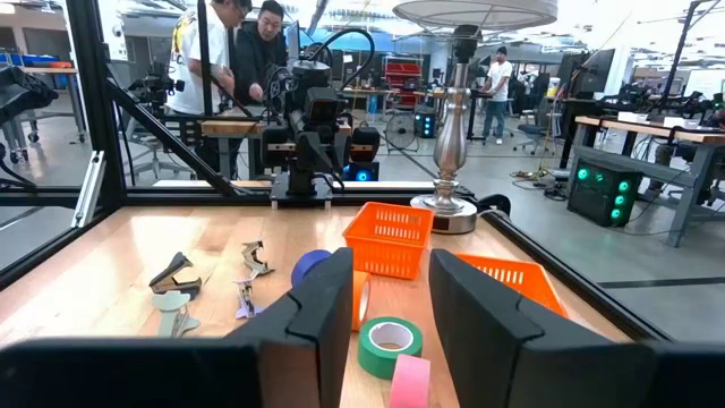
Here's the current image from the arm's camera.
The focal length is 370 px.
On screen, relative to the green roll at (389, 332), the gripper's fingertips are higher.
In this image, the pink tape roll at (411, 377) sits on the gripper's right.
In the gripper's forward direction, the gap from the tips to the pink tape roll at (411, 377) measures 10.3 cm.
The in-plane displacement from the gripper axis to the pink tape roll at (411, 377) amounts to 2.5 cm right and 15.0 cm down.
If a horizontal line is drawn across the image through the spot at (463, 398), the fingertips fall above it.
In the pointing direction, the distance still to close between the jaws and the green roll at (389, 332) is 20.2 cm.
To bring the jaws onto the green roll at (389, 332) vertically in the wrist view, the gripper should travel 19.4 cm down.
